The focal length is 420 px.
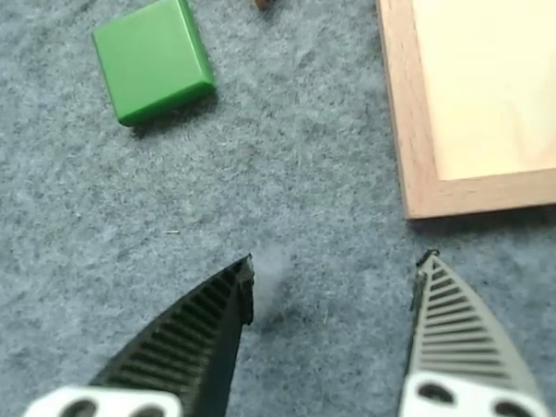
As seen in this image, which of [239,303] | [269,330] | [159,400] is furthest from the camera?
[269,330]

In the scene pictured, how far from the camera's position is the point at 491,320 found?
3.47 inches

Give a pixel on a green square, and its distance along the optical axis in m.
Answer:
[151,59], 0.139 m

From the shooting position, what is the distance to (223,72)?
144mm

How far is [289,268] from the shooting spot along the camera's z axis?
0.14 metres

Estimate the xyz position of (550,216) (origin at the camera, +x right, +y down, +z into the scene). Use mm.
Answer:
(79, 2, 122)

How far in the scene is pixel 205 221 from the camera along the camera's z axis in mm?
142

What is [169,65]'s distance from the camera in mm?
138

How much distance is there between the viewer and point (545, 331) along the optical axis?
0.12 metres

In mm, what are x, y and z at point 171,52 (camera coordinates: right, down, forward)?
(-35, -52, 138)

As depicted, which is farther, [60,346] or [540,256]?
[60,346]

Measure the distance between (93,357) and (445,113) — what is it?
0.14 m

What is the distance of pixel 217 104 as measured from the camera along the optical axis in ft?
0.47

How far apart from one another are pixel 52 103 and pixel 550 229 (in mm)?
174

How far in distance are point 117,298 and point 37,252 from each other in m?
0.04

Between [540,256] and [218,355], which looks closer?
[218,355]

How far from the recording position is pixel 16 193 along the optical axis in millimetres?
157

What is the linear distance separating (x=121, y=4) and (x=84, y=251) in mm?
92
